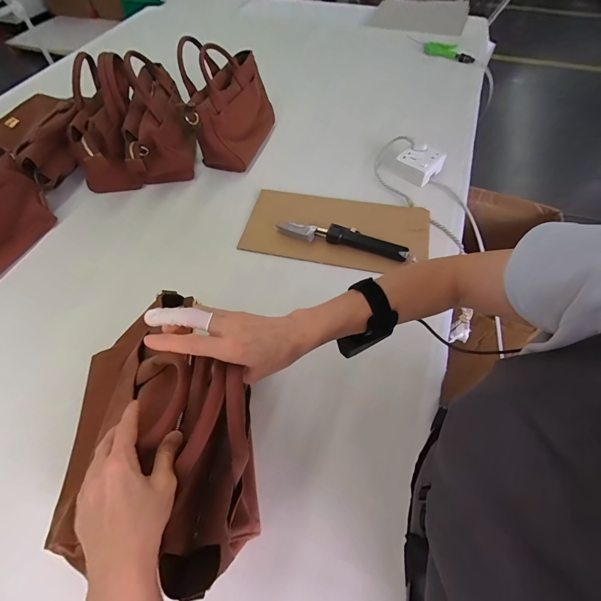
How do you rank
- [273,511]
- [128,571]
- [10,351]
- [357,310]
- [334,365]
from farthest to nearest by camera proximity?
[10,351]
[334,365]
[273,511]
[357,310]
[128,571]

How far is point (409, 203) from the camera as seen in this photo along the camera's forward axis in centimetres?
74.8

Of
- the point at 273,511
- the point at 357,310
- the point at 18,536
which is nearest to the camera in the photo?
the point at 357,310

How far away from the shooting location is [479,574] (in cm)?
21.4

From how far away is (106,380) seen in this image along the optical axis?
0.463m

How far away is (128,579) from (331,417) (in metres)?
0.336

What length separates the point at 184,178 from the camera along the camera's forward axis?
0.808 metres

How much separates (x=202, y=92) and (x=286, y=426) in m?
0.768

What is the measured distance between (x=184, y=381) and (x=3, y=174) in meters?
0.667

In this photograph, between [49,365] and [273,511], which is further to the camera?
[49,365]

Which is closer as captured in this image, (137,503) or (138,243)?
(137,503)

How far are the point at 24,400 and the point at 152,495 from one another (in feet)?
2.501

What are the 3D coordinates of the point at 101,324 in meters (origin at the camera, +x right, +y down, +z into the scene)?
(-0.546, 0.066, 0.886)

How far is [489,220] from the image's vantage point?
102.8 centimetres

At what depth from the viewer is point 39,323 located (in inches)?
32.44

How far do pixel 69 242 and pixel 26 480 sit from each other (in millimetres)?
565

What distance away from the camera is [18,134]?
2.590 feet

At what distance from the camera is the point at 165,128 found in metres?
0.742

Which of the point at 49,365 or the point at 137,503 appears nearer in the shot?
the point at 137,503

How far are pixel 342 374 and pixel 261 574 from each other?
27.7 centimetres

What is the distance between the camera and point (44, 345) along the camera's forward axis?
0.826 metres

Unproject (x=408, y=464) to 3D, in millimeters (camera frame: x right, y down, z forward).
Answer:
(162, 245, 479)

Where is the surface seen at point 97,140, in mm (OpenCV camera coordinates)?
(-430, -338, 678)
